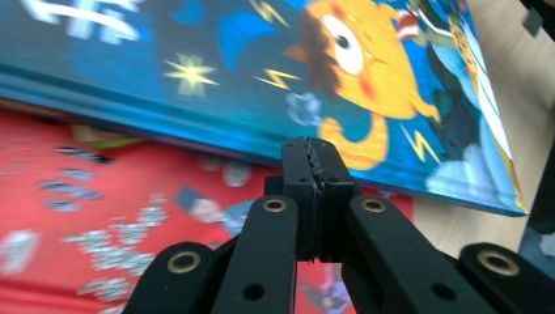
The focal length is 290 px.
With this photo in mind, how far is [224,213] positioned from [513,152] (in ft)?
0.810

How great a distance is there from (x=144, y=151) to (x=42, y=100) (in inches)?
1.39

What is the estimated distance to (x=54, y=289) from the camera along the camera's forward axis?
8.9cm

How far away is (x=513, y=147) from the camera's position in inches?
9.22

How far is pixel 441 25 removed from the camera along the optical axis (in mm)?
196

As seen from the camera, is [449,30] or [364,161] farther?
[449,30]

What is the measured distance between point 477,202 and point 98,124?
0.181 meters

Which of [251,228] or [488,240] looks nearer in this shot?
[251,228]

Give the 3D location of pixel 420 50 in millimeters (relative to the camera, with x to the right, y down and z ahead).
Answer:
(88, -66, 174)

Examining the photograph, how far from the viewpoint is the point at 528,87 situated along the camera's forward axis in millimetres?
275

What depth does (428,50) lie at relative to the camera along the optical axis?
0.178 metres

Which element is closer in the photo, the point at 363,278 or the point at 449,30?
the point at 363,278

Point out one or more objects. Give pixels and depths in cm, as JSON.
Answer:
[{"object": "red book", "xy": [98, 216], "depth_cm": 9.9}, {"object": "blue book", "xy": [229, 64], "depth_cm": 11.5}]

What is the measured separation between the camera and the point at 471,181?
0.155 m

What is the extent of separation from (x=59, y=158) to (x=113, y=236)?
33 millimetres

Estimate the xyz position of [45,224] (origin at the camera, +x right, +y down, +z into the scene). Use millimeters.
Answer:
(-76, 22, 93)

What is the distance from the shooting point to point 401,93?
0.153 metres

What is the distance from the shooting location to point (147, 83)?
0.099 metres
